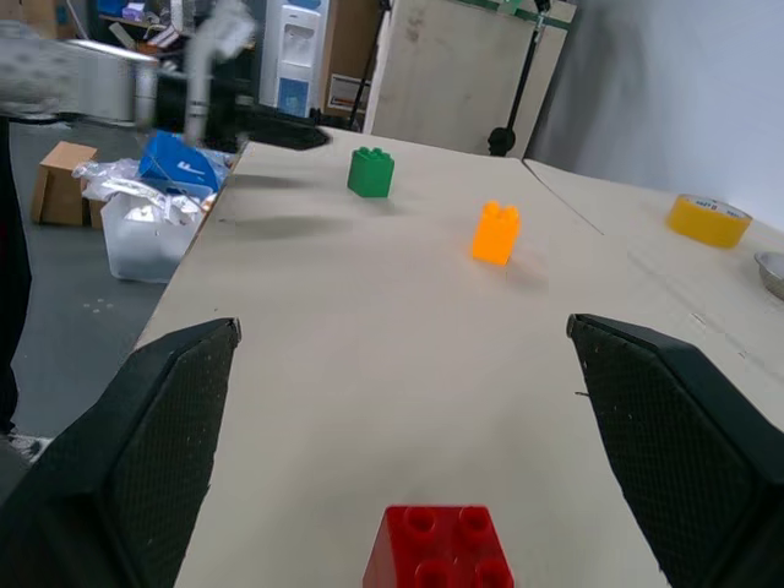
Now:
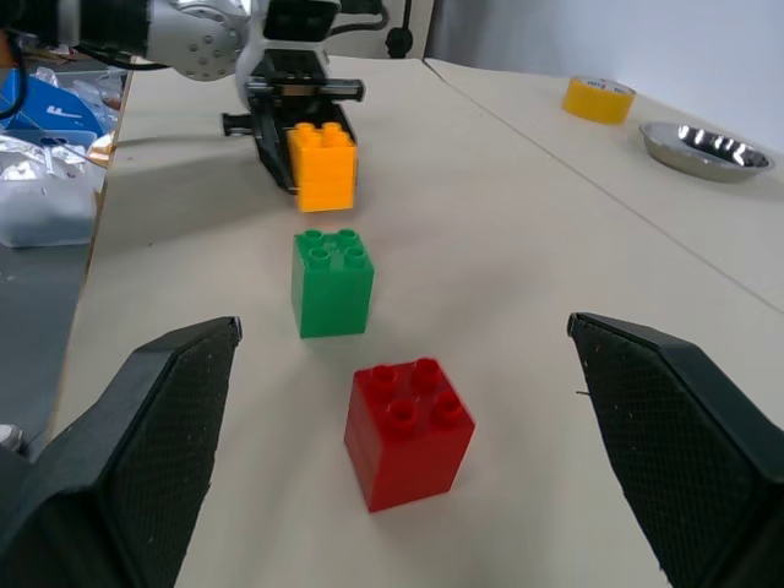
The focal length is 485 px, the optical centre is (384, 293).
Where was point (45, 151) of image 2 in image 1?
[167, 199]
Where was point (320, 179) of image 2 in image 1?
moved
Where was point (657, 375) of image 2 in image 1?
on the gripper
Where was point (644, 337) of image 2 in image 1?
on the gripper
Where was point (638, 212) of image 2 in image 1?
[748, 350]
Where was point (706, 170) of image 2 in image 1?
out of view
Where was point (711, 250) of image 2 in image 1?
out of view
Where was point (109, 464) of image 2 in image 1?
on the gripper
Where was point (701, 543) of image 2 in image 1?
on the gripper
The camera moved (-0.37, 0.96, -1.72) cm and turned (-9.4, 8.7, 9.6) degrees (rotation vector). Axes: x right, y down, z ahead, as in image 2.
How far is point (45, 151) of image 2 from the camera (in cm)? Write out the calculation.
In image 1: (167, 199)
Lens distortion: small
Without the rotation = (167, 199) rotated by (9.4, -8.7, -9.6) degrees = (37, 151)
Disparity in x = 37 - 45 = -8 px, too small to triangulate
Estimated depth ≈ 130.4 cm
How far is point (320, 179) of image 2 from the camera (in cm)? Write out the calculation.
In image 1: it moved, so can't triangulate
Estimated depth ≈ 28.8 cm
